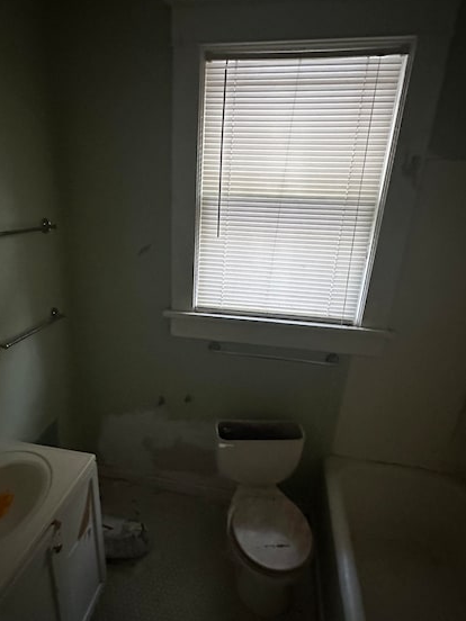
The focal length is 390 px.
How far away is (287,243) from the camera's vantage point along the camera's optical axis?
1754 mm

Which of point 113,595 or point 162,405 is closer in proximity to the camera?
point 113,595

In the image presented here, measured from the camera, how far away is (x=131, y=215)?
1782 mm

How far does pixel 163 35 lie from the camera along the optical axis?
159 cm

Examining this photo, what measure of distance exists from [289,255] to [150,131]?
799 mm

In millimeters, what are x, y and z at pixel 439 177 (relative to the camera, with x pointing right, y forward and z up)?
(772, 1605, 494)

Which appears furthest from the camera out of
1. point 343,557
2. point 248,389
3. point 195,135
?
point 248,389

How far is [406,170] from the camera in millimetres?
1591

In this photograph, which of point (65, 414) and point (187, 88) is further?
point (65, 414)

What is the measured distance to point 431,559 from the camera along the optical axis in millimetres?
1825

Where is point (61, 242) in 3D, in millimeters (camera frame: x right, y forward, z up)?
(-830, 1816, 322)

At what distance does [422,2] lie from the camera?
147cm

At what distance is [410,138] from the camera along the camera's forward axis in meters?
1.57

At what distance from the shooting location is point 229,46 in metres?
1.57

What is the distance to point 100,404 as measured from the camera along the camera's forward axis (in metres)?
2.07

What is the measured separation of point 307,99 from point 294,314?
2.81ft

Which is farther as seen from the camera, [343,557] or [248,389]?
[248,389]

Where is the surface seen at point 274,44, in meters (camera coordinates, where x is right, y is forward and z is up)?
(0.14, 1.54, 0.97)

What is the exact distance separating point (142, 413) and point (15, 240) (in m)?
1.09

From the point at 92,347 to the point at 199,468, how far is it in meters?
0.90

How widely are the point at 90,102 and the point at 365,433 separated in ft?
6.45

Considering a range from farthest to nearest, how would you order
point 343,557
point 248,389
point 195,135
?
point 248,389, point 195,135, point 343,557

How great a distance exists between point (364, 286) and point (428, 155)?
1.73 feet
